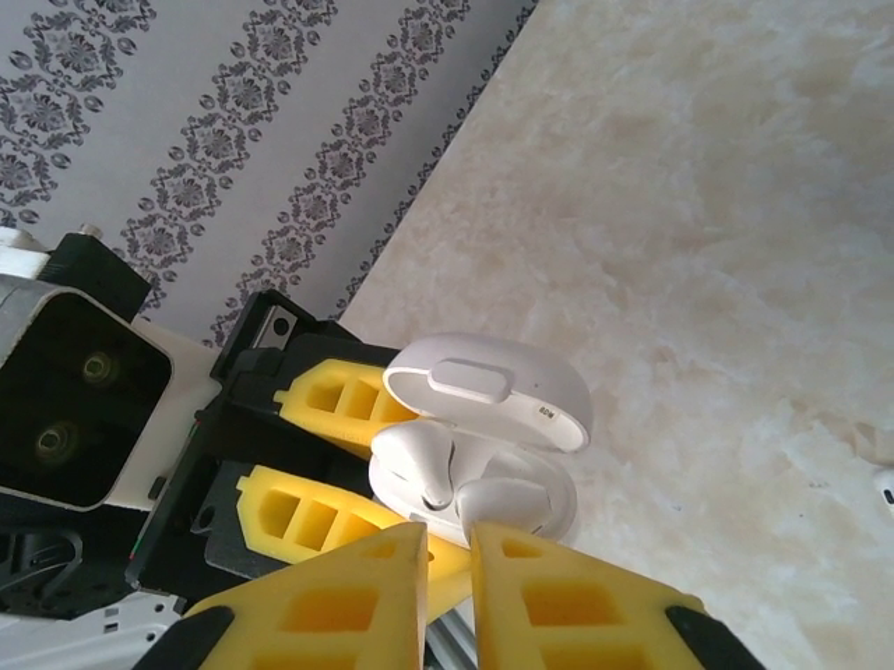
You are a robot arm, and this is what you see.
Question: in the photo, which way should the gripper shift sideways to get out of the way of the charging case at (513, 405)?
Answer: Left

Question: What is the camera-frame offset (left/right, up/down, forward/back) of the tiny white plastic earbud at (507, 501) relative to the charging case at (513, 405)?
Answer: 0.0 in to the left / 0.7 in down / 0.1 in forward

